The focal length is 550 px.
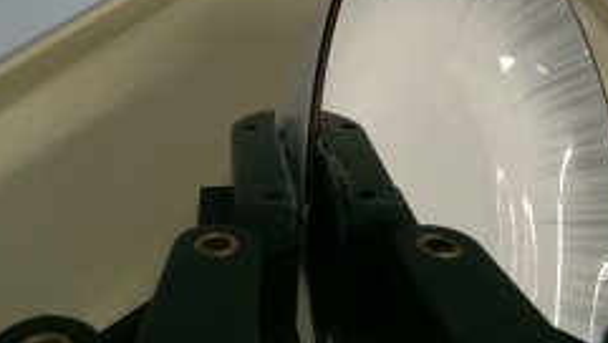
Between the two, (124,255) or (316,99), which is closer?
(316,99)

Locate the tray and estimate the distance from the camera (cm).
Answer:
[23, 187], 13.7 cm

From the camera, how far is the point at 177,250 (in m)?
0.070

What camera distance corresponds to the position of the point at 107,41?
0.160 meters

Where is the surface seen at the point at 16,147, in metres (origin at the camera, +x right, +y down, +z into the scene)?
(-0.076, -0.006, 0.138)

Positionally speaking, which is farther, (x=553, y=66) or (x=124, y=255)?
(x=553, y=66)

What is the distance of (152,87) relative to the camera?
0.165m

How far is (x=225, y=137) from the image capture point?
174 mm

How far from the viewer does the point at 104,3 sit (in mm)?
155

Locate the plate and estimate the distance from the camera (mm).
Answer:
(467, 137), 209 mm

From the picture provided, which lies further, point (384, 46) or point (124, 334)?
point (384, 46)

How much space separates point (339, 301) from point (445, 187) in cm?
12.8

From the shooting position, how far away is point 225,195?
0.093 metres

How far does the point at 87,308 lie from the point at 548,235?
0.551 ft

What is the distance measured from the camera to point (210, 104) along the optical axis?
17.5cm

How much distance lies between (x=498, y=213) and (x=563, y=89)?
2.09 inches

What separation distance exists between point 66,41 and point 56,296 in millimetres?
69

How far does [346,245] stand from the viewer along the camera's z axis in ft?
0.262

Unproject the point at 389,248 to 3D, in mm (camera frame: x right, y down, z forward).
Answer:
(11, 10, 76)
